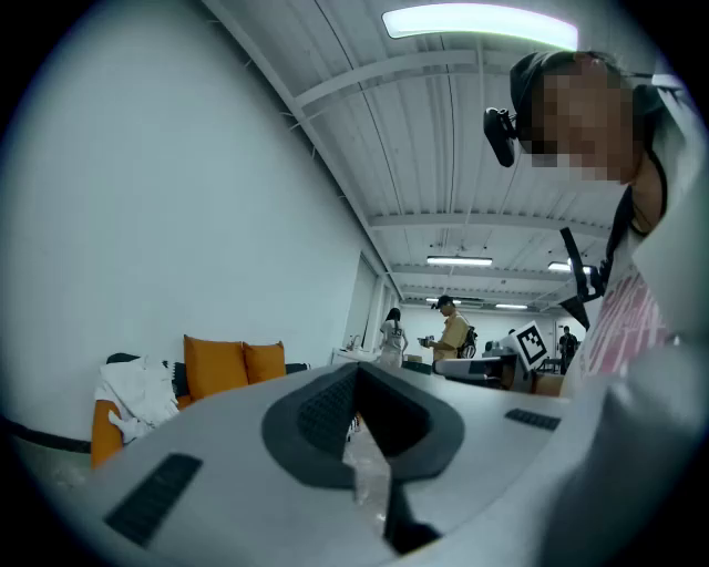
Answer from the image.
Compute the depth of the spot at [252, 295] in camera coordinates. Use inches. approx. 40.4 in
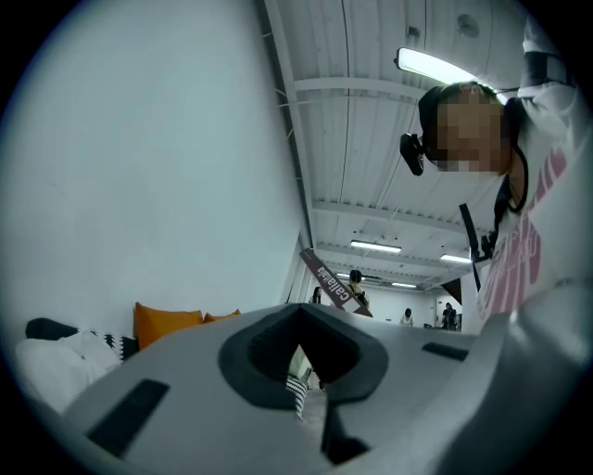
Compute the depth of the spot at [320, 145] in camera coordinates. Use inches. approx. 62.0 in
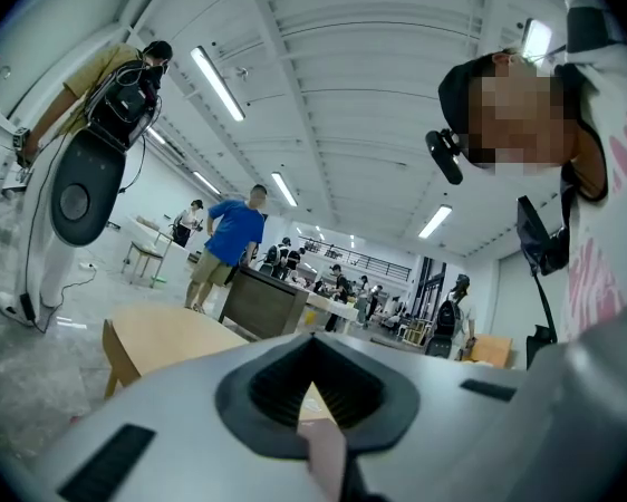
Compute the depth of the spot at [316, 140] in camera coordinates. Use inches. approx. 91.3 in
